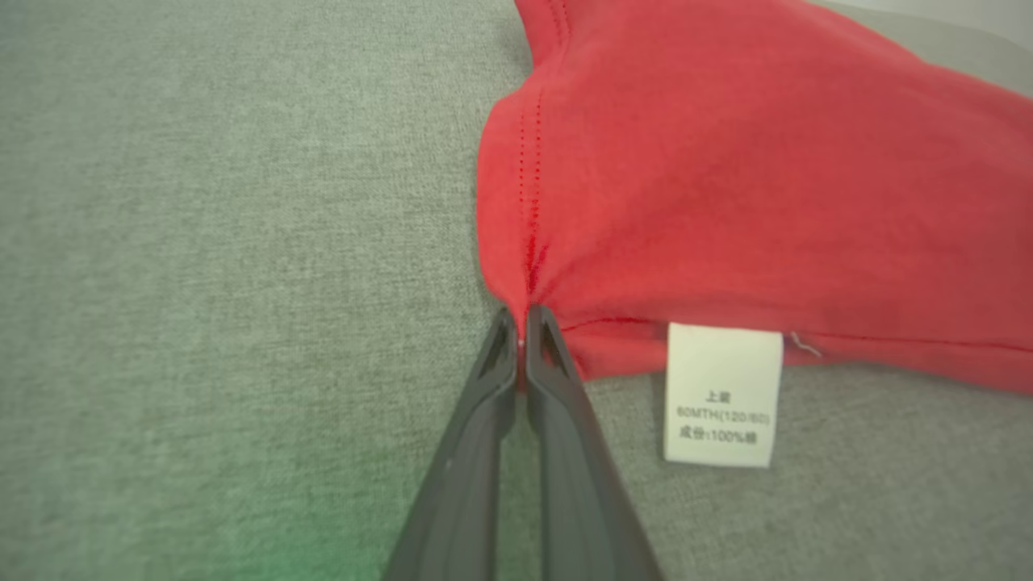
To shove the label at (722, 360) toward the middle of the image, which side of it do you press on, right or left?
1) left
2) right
2)
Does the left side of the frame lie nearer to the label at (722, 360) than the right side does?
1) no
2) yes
1)
